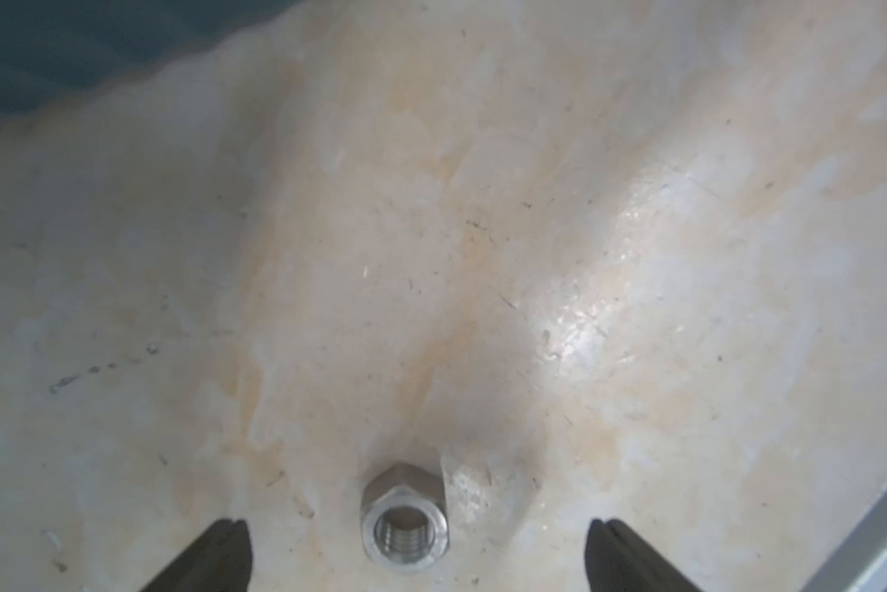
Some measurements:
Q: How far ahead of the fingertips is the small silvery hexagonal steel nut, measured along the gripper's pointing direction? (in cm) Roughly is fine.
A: About 1 centimeter along the axis.
